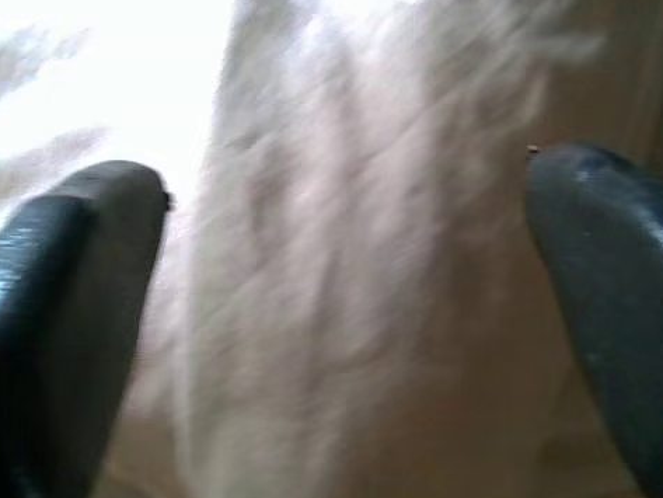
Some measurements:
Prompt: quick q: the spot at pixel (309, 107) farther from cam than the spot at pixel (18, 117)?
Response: no

